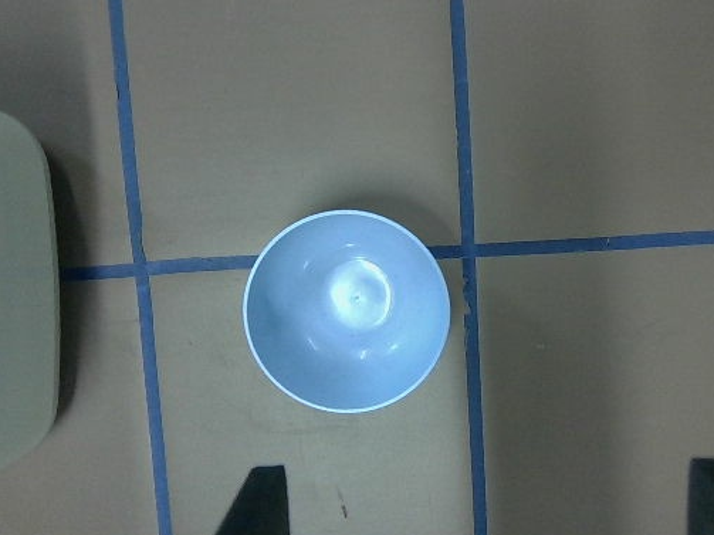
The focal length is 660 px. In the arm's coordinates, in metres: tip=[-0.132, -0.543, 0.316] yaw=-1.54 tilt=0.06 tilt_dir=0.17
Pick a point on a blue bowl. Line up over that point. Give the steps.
Blue bowl: pixel (345, 302)
Where the gripper would land: (457, 296)
Offset right in the picture: about -0.082 m
Offset up in the picture: about -0.002 m
Picture right, in the arm's axes = (cos(yaw), sin(yaw)) = (cos(-1.54), sin(-1.54)) = (0.031, -1.000)
Picture up, in the arm's axes = (-sin(yaw), cos(yaw)) = (1.000, 0.031)
Move = offset right * picture right + offset up * picture up = -0.082 * (0.031, -1.000) + (-0.002) * (1.000, 0.031) = (-0.005, 0.082) m
Goal = tip + move = (-0.132, -0.543) + (-0.005, 0.082) = (-0.137, -0.461) m
Distance to move = sqrt((-0.005)^2 + 0.082^2) = 0.082 m
Lined up already (within 0.02 m)? 0.082 >= 0.02, so no
